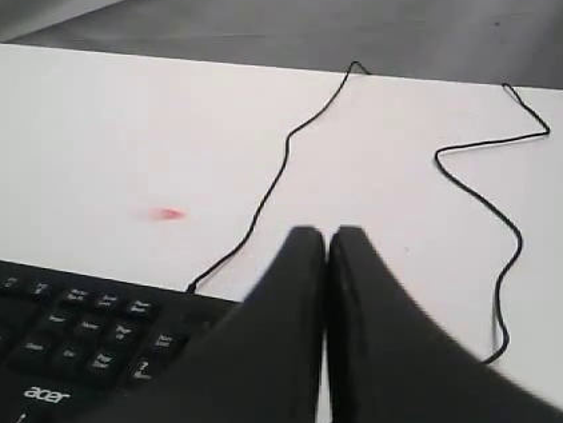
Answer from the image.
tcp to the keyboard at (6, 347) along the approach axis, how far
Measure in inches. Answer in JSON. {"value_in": 7.0}
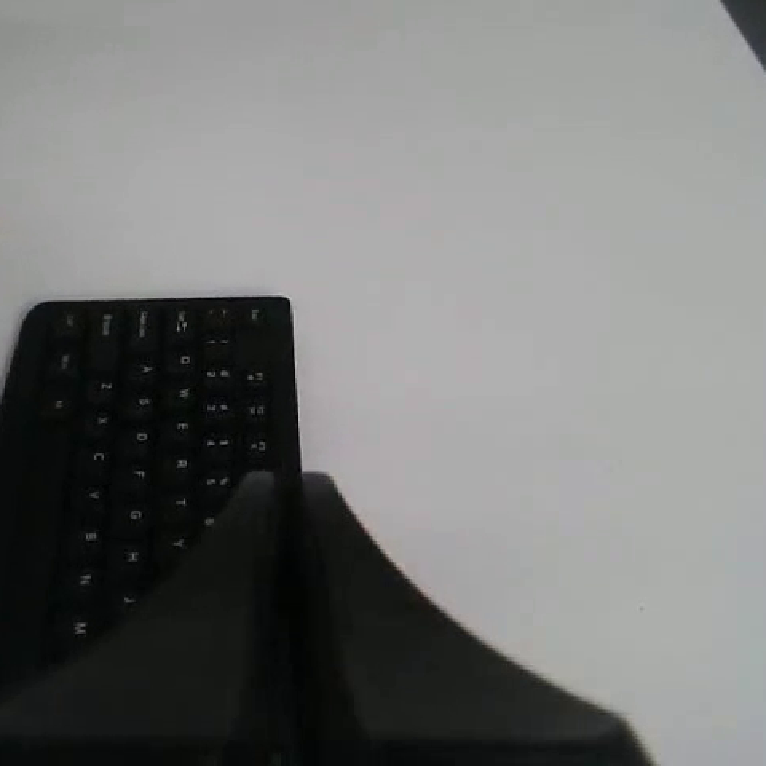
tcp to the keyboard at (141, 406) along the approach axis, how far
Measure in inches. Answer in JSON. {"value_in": 9.7}
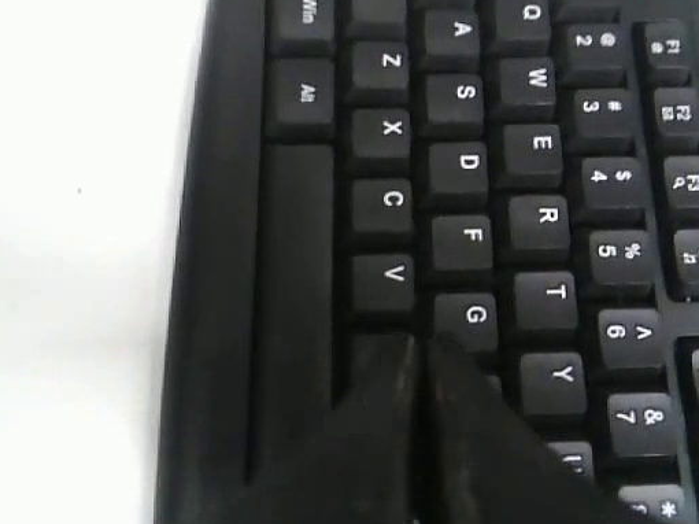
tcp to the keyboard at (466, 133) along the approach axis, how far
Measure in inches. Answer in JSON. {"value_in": 2.8}
